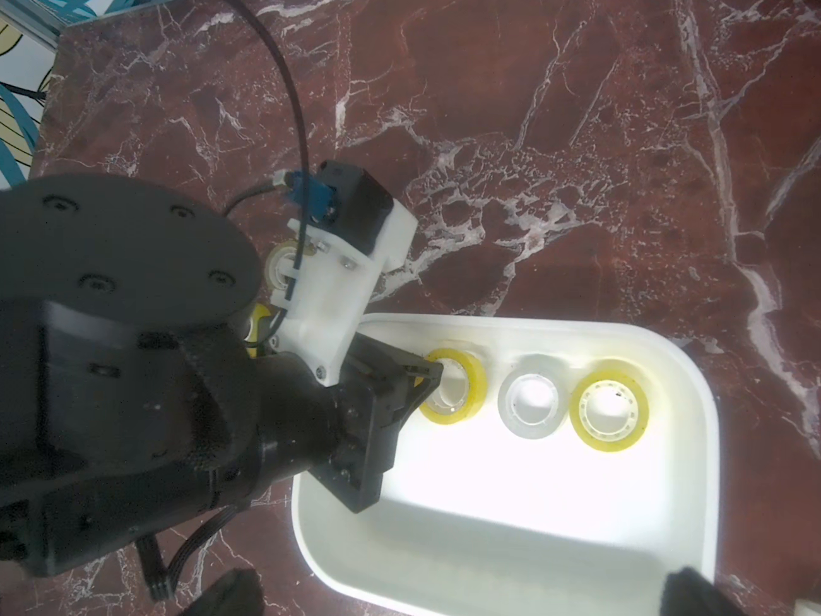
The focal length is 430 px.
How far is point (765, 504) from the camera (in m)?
0.254
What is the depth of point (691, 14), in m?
0.305
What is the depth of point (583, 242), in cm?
30.9
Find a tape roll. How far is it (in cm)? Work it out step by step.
Pixel: (609, 402)
Opposite edges: (576, 432), (643, 389)
Size in pixels = sqrt((643 - 576)^2 + (432 - 389)^2) = 80 px
True size: about 4.9 cm
Depth = focal length * true size / size in pixels = 430 * 4.9 / 80 = 26.3 cm
